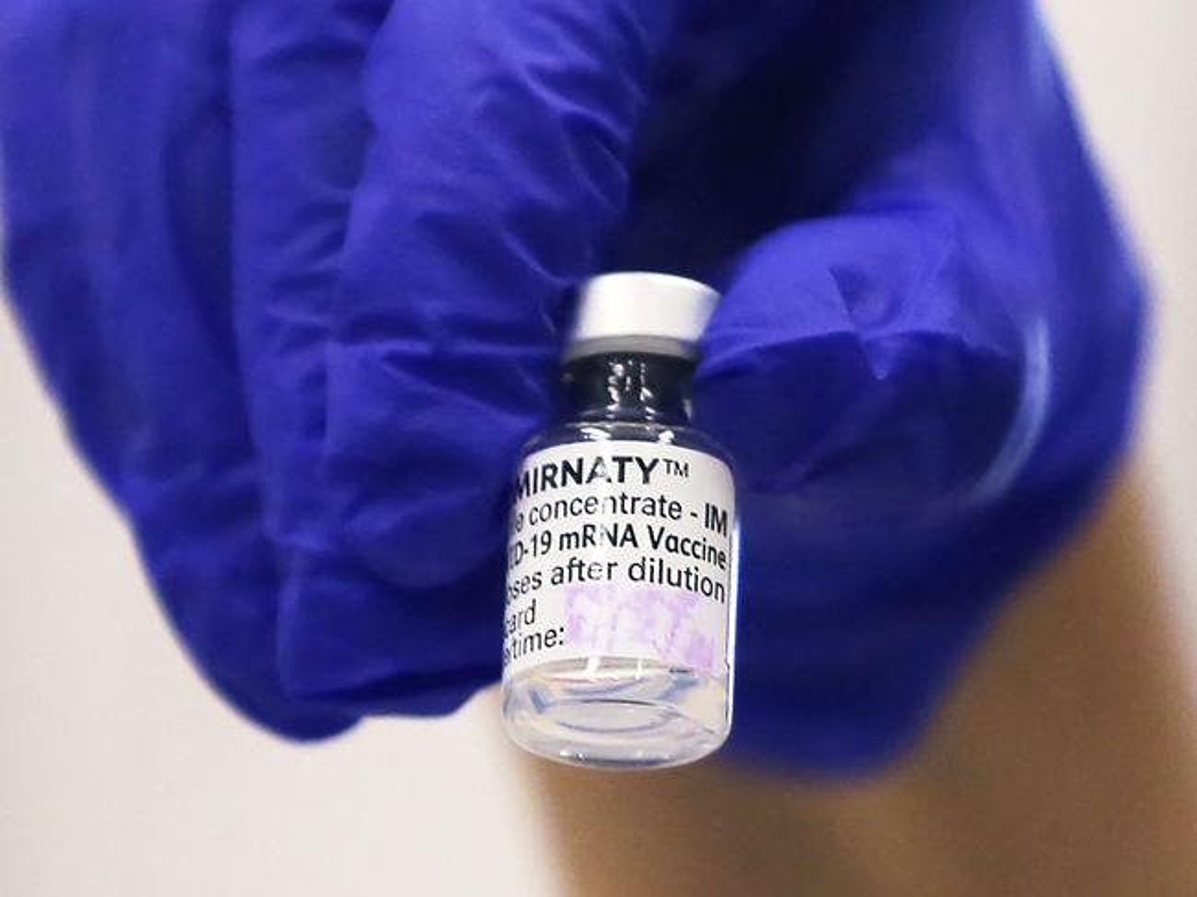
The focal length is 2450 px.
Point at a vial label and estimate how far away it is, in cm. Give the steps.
Position in the image: (621, 557)
Opposite edges: (507, 597), (733, 516)
Size in pixels = sqrt((733 - 507)**2 + (597 - 516)**2) = 240 px
True size ~ 1.8 cm
Depth = focal length * true size / size in pixels = 2450 * 1.8 / 240 = 18.4 cm
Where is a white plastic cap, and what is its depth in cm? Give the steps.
Position in the image: (639, 315)
Opposite edges: (573, 325), (713, 306)
Size in pixels = sqrt((713 - 573)**2 + (325 - 306)**2) = 141 px
True size ~ 1.1 cm
Depth = focal length * true size / size in pixels = 2450 * 1.1 / 141 = 19.1 cm
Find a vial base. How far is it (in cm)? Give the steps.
Position in the image: (615, 713)
Opposite edges: (503, 708), (730, 717)
Size in pixels = sqrt((730 - 503)**2 + (717 - 708)**2) = 227 px
True size ~ 1.7 cm
Depth = focal length * true size / size in pixels = 2450 * 1.7 / 227 = 18.3 cm
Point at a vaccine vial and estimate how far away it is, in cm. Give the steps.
Position in the image: (625, 546)
Opposite edges: (610, 767), (639, 273)
Size in pixels = sqrt((639 - 610)**2 + (767 - 273)**2) = 495 px
True size ~ 3.7 cm
Depth = focal length * true size / size in pixels = 2450 * 3.7 / 495 = 18.3 cm
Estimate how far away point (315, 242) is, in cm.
20.6
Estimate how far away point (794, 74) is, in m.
0.233
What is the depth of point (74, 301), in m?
0.227
